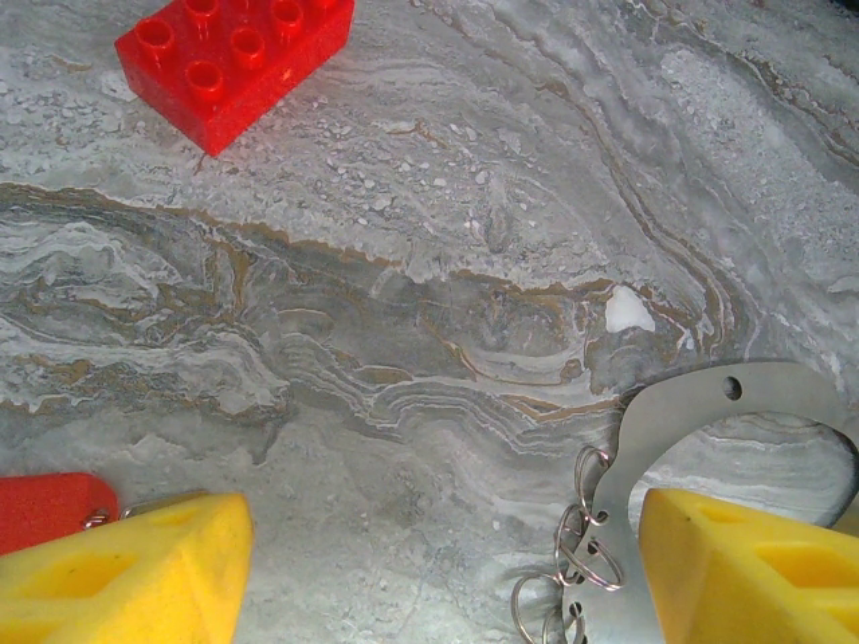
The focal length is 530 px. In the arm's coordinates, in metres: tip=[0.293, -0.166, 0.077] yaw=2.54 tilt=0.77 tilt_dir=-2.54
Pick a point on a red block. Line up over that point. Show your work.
Red block: at (210, 63)
Where the gripper would land: (371, 500)
Error right in the picture ≈ -0.053 m
Error up in the picture ≈ 0.113 m
Picture right, in the arm's axes = (cos(yaw), sin(yaw)) = (cos(2.54), sin(2.54)) = (-0.824, 0.566)
Picture up, in the arm's axes = (-sin(yaw), cos(yaw)) = (-0.566, -0.824)
Move = error right × picture right + error up × picture up = -0.053 × (-0.824, 0.566) + 0.113 × (-0.566, -0.824) = (-0.020, -0.123) m
Goal = tip + move = (0.293, -0.166) + (-0.020, -0.123) = (0.273, -0.289) m
Length of the move = √((-0.020)² + (-0.123)²) = 0.125 m
Lined up before the move (within 0.02 m)? 0.125 ≥ 0.02, so no
